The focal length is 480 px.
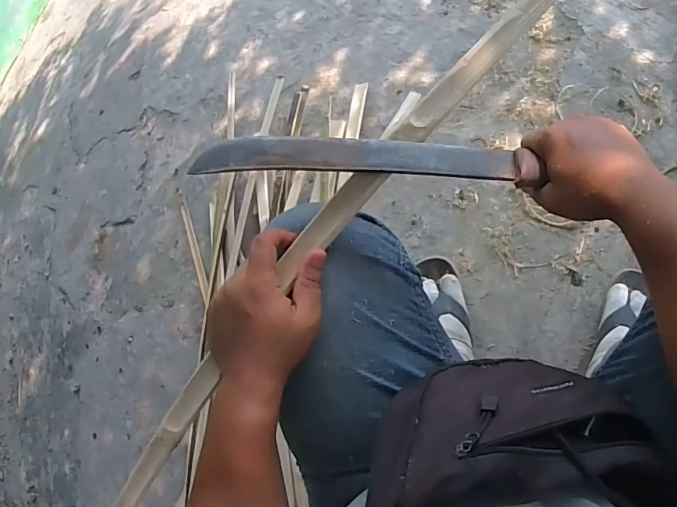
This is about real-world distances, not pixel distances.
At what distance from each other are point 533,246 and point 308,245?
49.0 centimetres

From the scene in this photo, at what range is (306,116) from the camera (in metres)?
0.97

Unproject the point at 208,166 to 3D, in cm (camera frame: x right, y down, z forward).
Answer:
(-11.4, -7.3, 39.6)

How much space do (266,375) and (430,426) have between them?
13.6cm

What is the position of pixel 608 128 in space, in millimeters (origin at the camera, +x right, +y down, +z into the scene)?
(215, -106, 336)

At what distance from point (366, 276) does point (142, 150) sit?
0.89m

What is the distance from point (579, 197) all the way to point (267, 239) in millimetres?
250

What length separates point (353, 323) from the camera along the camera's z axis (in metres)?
0.41

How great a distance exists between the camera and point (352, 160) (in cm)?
39.1

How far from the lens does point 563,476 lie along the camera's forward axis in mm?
262

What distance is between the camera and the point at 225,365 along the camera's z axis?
1.250ft

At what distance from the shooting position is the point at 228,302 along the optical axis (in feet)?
1.24

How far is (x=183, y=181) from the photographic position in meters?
1.01

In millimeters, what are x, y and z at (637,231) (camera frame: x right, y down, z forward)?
(213, -17, 295)

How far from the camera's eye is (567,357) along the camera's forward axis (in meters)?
0.68

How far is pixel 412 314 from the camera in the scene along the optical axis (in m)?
0.43
